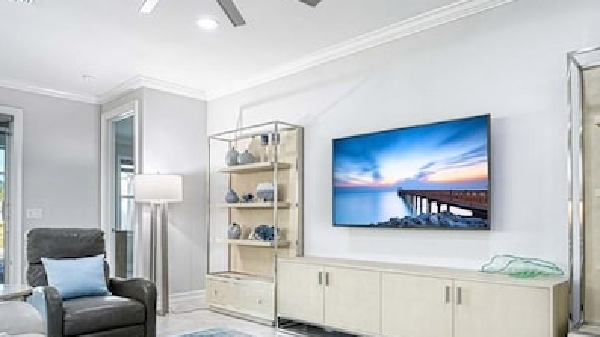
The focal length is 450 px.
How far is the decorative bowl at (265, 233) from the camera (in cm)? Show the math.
Endpoints: (249, 231), (278, 234)
Actual size ≈ 29.9 cm
Apparent size = sqrt((278 - 249)^2 + (234 - 231)^2) = 29 px
Distance = focal length * actual size / apparent size = 450 * 29.9 / 29 = 464.0 cm
